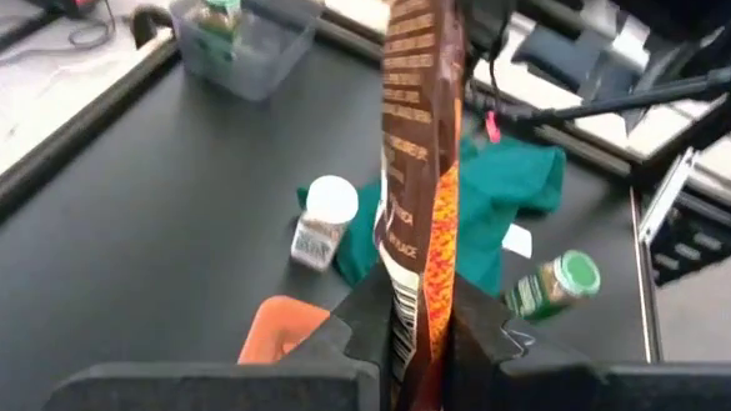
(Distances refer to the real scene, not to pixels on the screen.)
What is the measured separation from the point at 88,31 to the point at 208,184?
166.6 centimetres

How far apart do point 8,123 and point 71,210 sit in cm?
131.8

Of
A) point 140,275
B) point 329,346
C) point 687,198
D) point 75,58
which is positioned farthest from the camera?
point 75,58

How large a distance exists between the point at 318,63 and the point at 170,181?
11.76 inches

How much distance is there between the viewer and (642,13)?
144 mm

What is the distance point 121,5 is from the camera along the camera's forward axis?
178.7cm

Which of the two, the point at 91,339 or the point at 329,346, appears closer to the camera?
the point at 329,346

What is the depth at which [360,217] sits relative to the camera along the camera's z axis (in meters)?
0.476

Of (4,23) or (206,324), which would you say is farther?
(4,23)

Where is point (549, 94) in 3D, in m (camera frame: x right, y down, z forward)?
(0.343, -0.208, 0.748)

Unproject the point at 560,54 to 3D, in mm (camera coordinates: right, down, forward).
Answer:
(658, -510, 1348)

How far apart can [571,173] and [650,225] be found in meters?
0.140

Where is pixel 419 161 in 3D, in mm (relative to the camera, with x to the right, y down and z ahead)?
(10, -8, 77)

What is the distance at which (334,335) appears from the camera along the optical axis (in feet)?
0.216

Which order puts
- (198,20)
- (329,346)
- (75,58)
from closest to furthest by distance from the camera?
(329,346) < (198,20) < (75,58)

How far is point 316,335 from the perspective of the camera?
0.066 metres

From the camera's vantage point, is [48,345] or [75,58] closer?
[48,345]

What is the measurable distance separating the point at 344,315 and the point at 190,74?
22.03 inches

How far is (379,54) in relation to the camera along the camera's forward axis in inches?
25.99

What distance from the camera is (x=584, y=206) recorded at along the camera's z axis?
622 millimetres

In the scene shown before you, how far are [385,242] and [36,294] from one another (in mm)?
405

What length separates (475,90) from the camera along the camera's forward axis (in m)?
0.672

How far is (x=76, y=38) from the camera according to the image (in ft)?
5.305
